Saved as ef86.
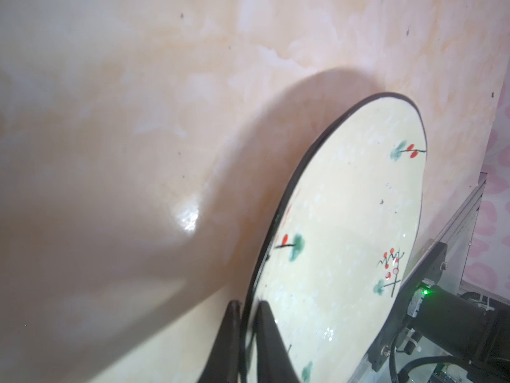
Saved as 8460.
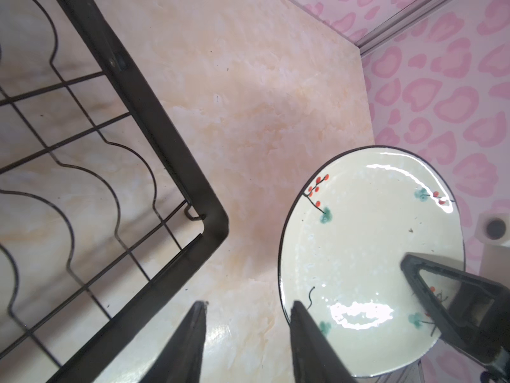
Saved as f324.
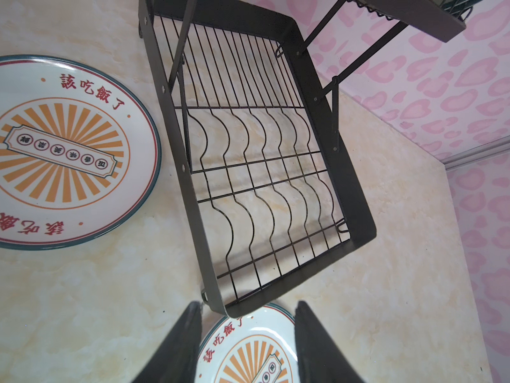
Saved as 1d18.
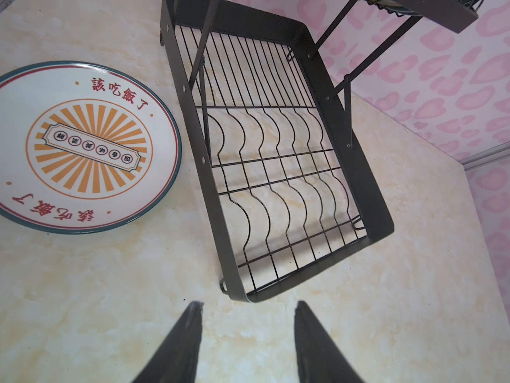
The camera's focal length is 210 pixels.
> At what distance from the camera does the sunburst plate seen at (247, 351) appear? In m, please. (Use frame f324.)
around 0.272m
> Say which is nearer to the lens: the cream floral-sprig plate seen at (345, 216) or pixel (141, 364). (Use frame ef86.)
pixel (141, 364)
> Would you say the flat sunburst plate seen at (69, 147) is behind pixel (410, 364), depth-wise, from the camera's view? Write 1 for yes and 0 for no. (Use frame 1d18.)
0
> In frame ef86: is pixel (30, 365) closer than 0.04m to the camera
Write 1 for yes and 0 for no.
0
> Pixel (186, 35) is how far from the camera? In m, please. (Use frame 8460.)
around 0.258m
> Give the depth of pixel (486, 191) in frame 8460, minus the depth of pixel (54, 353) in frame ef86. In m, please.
0.398m
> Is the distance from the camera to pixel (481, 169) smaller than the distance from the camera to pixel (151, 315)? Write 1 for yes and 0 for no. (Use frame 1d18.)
0
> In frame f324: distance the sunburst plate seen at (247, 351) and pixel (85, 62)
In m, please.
around 0.408m
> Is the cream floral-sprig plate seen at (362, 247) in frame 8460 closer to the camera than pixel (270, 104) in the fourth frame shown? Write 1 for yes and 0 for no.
1
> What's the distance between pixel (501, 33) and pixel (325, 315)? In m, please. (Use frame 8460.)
around 0.623m
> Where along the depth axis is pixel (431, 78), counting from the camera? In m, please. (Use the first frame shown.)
around 0.188m
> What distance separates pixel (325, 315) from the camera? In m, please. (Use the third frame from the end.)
around 0.197m
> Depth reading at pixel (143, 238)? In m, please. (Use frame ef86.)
around 0.078m
